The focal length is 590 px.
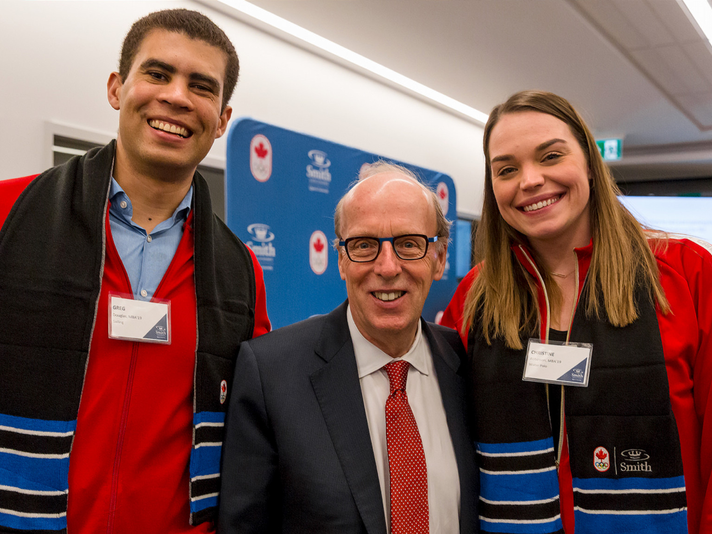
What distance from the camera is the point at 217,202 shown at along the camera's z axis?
4857 mm

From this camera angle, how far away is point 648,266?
167 centimetres

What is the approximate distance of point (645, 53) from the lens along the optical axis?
18.3 ft

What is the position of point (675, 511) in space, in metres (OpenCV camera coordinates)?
(0.82, 0.62, 1.53)

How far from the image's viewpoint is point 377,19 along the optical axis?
4.83 m

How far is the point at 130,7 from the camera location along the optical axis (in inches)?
164

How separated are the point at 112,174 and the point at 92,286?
0.32 meters

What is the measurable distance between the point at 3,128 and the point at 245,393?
295 cm

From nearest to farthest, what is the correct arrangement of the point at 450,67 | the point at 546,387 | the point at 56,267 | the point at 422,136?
the point at 56,267 → the point at 546,387 → the point at 450,67 → the point at 422,136

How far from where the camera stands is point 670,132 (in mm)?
8265

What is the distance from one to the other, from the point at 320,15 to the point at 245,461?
4192 millimetres

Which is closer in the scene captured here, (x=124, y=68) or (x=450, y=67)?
(x=124, y=68)

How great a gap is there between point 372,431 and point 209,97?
38.7 inches

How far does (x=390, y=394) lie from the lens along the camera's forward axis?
1.56m

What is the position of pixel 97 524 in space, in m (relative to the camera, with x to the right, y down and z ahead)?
(-0.60, 0.60, 1.34)

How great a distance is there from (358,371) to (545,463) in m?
0.55

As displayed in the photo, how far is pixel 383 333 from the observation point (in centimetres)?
161

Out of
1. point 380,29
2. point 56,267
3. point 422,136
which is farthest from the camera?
point 422,136

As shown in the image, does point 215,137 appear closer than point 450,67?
Yes

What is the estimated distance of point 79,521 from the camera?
1.34 meters

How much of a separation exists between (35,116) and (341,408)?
3189 mm

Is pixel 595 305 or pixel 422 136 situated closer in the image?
pixel 595 305

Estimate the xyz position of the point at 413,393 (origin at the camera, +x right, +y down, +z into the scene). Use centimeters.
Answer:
(16, 35, 162)
